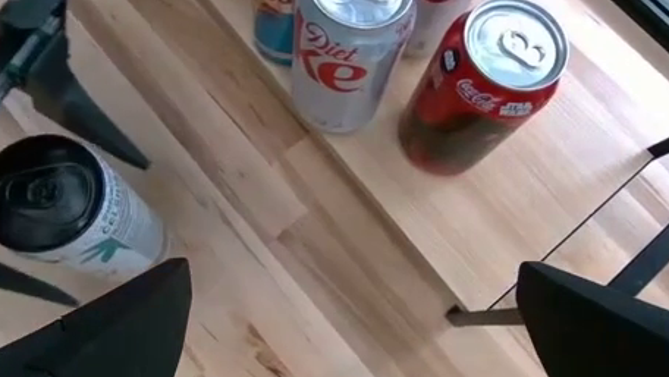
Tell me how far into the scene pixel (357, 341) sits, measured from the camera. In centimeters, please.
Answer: approximately 35.0 cm
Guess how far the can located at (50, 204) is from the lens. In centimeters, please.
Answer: approximately 21.4 cm
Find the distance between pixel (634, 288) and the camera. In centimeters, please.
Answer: approximately 19.6 cm
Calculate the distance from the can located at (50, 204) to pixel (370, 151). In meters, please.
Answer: approximately 0.207 m
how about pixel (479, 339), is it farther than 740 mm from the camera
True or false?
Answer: false
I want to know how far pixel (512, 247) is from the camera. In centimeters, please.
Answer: approximately 33.6 cm
